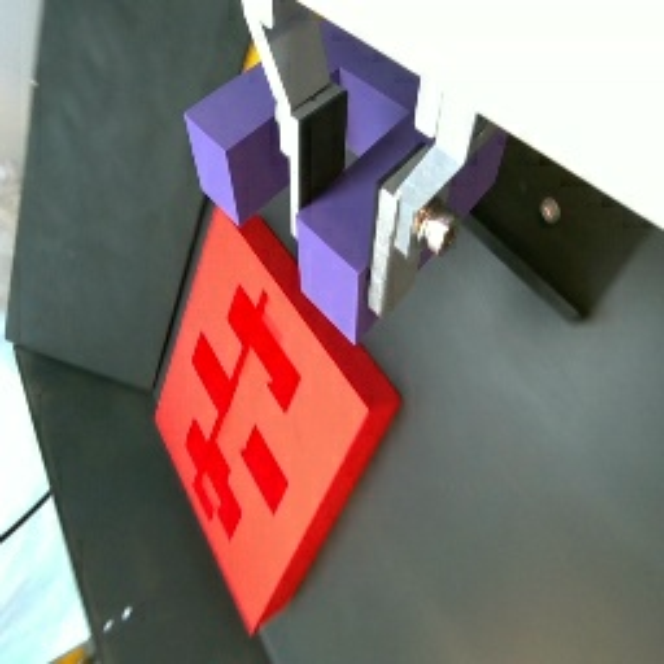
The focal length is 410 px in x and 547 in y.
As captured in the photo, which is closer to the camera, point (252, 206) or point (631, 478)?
point (252, 206)

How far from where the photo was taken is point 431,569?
330mm

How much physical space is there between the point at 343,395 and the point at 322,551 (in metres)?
0.16

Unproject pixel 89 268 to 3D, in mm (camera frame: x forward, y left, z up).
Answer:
(535, 311, 66)

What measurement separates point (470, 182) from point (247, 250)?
25.0cm

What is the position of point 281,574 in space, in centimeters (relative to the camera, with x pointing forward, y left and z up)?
(36.8, 3.9, -16.4)

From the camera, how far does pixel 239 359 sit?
40.2 centimetres

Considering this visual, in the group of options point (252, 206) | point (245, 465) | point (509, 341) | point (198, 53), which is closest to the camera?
point (252, 206)

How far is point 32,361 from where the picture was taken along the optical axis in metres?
0.58

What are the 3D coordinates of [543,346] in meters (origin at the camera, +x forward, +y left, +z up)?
(0.274, -0.149, -0.006)

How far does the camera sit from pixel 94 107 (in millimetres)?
462

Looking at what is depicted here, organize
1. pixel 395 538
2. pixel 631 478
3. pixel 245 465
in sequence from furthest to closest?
1. pixel 245 465
2. pixel 395 538
3. pixel 631 478

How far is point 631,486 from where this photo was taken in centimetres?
24.4

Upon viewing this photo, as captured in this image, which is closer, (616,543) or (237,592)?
(616,543)

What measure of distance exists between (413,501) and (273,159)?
0.802 feet

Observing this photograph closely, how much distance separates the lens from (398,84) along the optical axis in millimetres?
192

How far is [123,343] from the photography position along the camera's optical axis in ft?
1.90

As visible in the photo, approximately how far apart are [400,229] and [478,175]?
0.265 feet

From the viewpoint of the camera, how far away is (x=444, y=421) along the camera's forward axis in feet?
1.05

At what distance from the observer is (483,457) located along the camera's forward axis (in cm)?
30.1

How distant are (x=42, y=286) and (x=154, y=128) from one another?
235mm

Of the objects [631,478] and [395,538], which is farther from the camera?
[395,538]

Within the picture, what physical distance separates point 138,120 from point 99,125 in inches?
1.81
